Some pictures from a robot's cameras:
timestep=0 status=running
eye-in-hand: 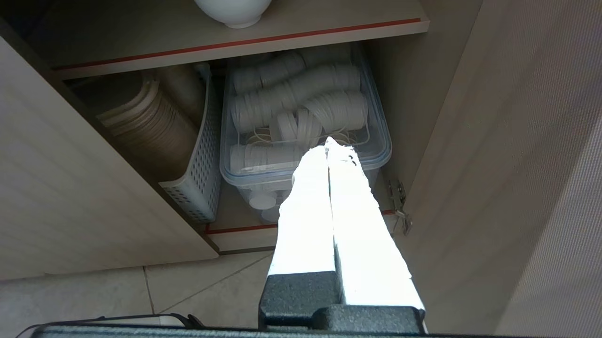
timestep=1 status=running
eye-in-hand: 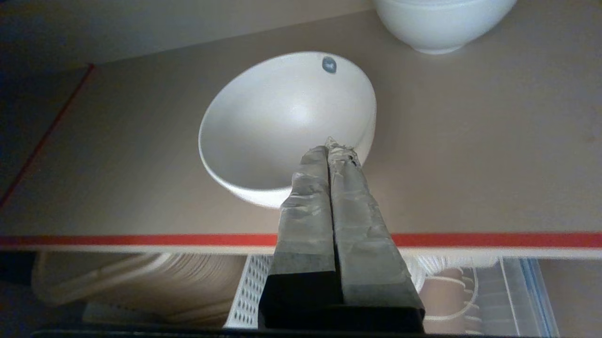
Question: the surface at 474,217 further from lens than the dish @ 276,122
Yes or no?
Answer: no

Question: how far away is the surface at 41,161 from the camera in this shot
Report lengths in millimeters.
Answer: about 342 millimeters

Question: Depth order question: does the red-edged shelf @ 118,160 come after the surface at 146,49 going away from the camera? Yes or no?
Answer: no

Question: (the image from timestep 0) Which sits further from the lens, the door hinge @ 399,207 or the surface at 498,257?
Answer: the door hinge @ 399,207

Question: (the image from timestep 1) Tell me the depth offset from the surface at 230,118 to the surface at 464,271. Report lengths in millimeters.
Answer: about 164 millimeters

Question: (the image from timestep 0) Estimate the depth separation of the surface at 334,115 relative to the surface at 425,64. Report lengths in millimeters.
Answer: about 210 millimeters

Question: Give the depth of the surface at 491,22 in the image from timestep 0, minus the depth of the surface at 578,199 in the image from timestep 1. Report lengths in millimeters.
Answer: 74 millimeters

